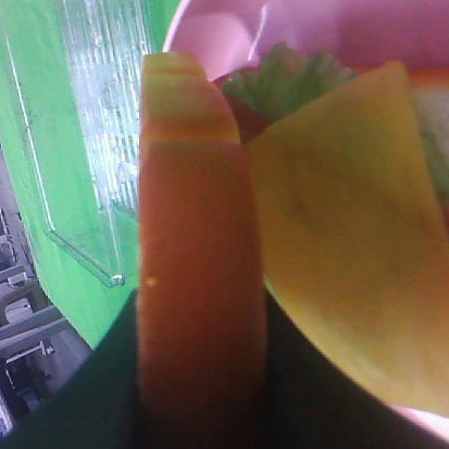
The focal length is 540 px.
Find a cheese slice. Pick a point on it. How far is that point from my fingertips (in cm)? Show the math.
Where the fingertips would meet: pixel (187, 324), depth ~ 12.0 cm
Cheese slice: pixel (364, 271), depth ~ 14.0 cm
Ahead = object depth - fingertip depth = 14.0 - 12.0 = 2.0 cm
Right of the fingertips ~ 4.5 cm
Down from the fingertips ~ -0.9 cm
Total distance = sqrt(ahead**2 + right**2 + down**2) = sqrt(2.0**2 + 4.5**2 + (-0.9)**2) = 5.0 cm
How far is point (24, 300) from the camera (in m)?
3.632
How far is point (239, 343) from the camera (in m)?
0.079
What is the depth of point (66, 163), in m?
0.442
